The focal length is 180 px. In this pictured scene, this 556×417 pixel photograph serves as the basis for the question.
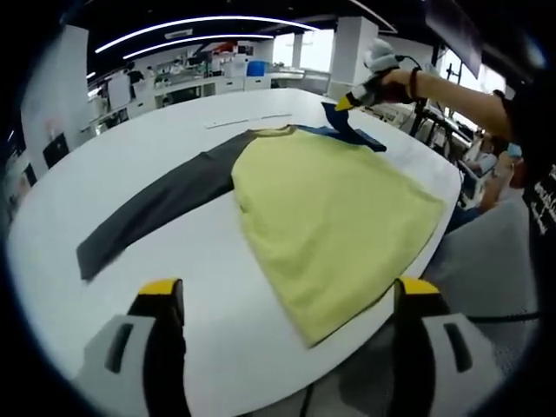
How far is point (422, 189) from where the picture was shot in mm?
319

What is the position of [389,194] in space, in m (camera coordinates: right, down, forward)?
(0.188, -0.019, 0.296)

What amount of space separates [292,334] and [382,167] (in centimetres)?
37.0

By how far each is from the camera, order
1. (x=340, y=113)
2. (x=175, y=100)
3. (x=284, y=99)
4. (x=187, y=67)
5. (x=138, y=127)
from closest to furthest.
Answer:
(x=340, y=113) → (x=138, y=127) → (x=284, y=99) → (x=175, y=100) → (x=187, y=67)

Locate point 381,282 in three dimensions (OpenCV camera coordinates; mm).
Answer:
(110, 90, 176)

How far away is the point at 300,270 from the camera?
18.6cm

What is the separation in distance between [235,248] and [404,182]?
349 millimetres

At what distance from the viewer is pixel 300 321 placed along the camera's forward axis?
0.145 m

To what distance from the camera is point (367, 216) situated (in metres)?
0.252

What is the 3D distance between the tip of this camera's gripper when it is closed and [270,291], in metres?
0.058

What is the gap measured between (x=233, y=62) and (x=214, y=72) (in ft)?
11.277

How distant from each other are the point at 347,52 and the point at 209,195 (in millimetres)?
4952

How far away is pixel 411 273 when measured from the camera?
0.605 ft

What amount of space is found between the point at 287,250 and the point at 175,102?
3437 millimetres

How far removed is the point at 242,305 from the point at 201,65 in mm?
6501

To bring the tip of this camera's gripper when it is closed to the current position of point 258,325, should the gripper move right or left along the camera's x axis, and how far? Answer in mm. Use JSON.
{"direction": "left", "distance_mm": 23}

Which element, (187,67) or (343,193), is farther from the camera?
(187,67)

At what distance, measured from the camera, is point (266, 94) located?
89.7 cm

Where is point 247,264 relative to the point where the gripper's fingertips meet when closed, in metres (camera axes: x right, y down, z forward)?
(-0.040, 0.014, 0.063)

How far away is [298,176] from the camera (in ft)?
1.010

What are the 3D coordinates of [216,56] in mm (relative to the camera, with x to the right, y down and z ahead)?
(-2251, -4776, 4168)

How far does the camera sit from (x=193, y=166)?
1.031 ft

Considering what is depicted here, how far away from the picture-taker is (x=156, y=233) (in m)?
0.201

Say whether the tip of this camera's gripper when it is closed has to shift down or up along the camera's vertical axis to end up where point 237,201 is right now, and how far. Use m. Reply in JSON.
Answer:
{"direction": "up", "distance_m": 0.055}

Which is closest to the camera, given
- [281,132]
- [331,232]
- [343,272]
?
[343,272]

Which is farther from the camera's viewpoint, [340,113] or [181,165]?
[340,113]

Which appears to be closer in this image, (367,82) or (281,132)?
(367,82)
